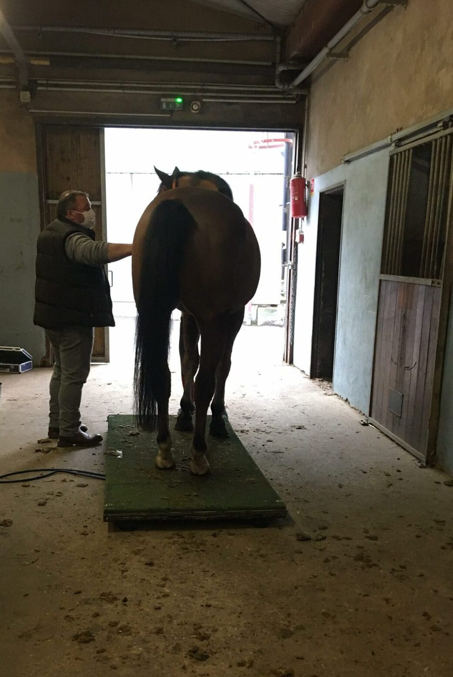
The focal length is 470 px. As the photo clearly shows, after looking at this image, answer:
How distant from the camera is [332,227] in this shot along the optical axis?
466 centimetres

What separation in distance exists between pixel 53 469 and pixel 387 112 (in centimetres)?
310

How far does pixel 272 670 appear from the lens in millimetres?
1281

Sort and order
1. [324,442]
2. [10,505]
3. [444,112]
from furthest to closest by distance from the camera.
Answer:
[324,442], [444,112], [10,505]

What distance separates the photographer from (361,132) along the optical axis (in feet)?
11.9

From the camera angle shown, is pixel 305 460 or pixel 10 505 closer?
pixel 10 505

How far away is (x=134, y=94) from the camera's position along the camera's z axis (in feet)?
15.9

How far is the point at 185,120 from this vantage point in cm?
495

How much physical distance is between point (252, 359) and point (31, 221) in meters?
2.85

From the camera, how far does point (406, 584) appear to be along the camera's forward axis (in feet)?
5.47

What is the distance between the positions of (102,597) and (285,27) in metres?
5.19

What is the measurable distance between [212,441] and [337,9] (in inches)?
131

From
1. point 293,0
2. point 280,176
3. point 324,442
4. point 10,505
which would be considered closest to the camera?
point 10,505

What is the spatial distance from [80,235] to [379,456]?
2184mm

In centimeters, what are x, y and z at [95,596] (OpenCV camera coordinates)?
(-43, 85, 155)

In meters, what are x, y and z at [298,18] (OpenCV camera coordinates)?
(0.67, -2.97, 4.38)

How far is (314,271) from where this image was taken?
15.6ft

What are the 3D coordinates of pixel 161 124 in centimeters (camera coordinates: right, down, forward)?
(-68, -225, 494)

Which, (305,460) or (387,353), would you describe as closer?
(305,460)

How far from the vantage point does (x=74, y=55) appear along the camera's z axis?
4.69 metres

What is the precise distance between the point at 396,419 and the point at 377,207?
150 centimetres

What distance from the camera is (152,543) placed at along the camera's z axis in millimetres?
1867

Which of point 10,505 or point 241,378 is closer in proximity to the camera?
point 10,505
